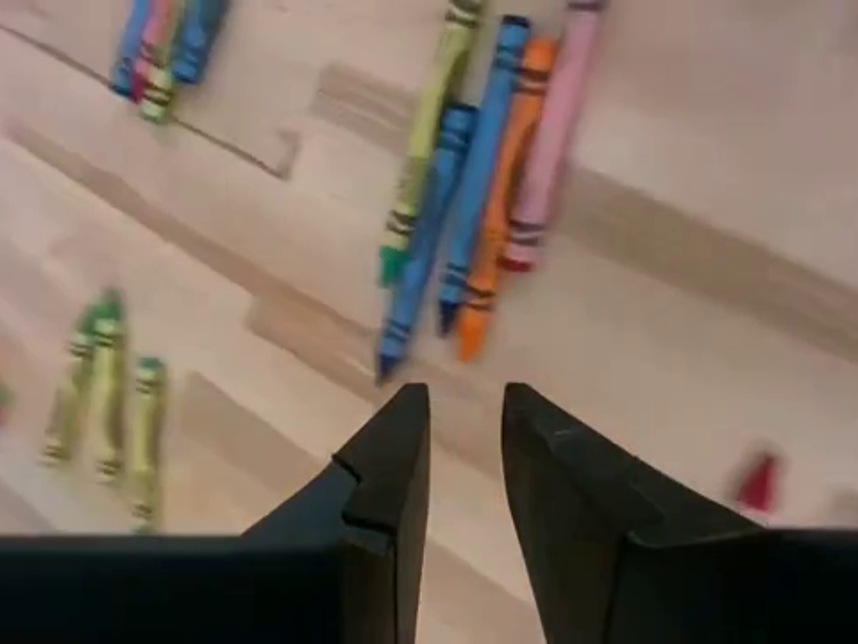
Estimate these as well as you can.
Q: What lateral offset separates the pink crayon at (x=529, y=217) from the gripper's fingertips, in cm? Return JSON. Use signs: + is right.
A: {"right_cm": 1.9}
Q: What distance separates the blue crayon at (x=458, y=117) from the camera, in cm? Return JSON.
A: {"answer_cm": 16.3}
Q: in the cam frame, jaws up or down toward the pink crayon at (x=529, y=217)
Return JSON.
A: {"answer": "up"}
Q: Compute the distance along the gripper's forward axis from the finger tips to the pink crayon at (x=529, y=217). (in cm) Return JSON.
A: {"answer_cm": 6.2}
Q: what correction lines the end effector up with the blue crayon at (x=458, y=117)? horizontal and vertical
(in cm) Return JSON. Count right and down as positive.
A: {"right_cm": 0.0, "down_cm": -5.1}
